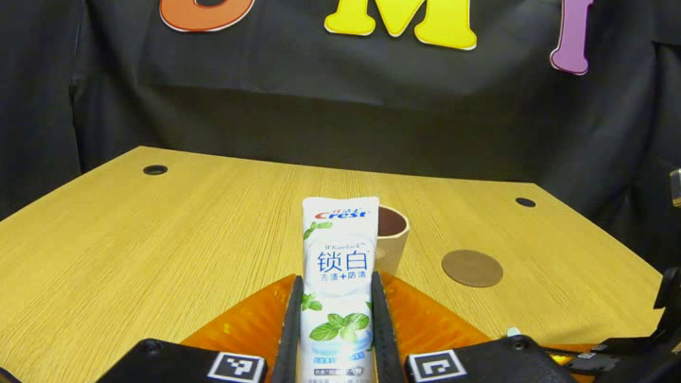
8.4 inches — is the round brown coaster at <472, 268> closer than that to the camera? (Y/N)

N.

Find the distance between the toothpaste tube at <338, 300> and the camera. Use a full sentence.

The z-distance from the camera to the toothpaste tube at <338, 300> is 5.0 inches.

how far away is the round brown coaster at <472, 268> from the toothpaste tube at <338, 300>
Use a full sentence.

The estimated distance from the round brown coaster at <472, 268> to the toothpaste tube at <338, 300> is 11.4 inches.

closer one? the point at <149, 117> / the point at <534, 229>
Use a full sentence.

Of the point at <149, 117> and the point at <534, 229>, the shallower in depth is the point at <534, 229>.

Is the point at <235, 322> nearer than 2 inches to the camera or not? (Y/N)

N.

What is the distance between the point at <300, 258> and the point at <340, 364>, measured point to point? Use a full sentence.

distance from the point at <300, 258> to the point at <340, 364> is roughly 9.8 inches

How far is the point at <500, 207> from me, looking through this camera? Use a full sentence.

The z-distance from the camera to the point at <500, 207> is 20.8 inches.

